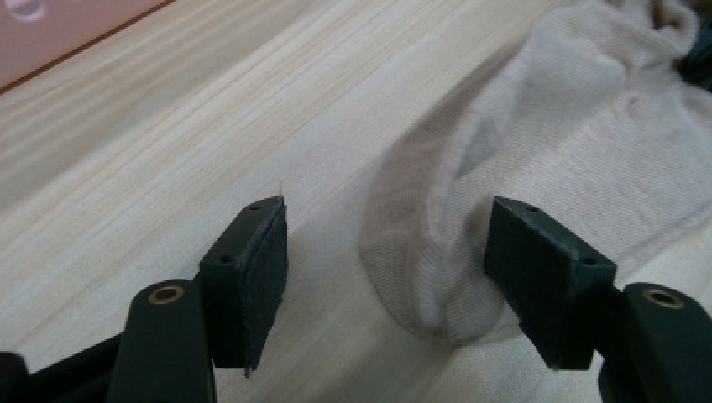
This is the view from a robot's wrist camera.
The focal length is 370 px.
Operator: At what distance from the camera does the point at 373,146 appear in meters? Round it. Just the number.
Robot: 0.13
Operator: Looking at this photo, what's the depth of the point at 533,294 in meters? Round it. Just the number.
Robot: 0.08
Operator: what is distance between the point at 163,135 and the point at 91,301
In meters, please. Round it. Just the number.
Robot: 0.06
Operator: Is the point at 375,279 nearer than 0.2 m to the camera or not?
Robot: yes
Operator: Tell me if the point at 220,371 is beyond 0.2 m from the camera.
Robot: no
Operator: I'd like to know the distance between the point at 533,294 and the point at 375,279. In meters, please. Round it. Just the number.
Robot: 0.05
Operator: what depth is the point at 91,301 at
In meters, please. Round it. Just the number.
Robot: 0.10
